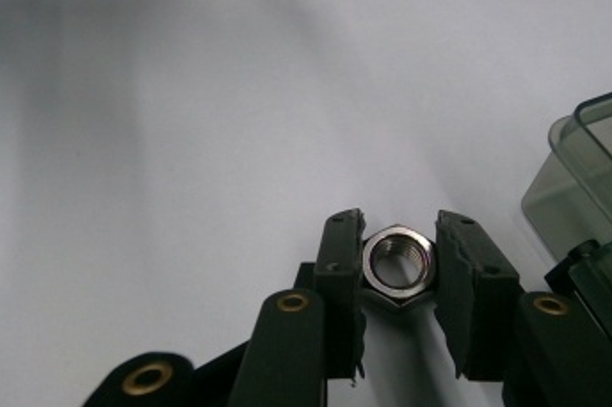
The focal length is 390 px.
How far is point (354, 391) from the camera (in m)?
0.100
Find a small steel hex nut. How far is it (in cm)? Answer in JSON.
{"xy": [395, 242], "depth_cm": 9.8}
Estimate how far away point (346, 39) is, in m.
0.163
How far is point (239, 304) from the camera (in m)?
0.112
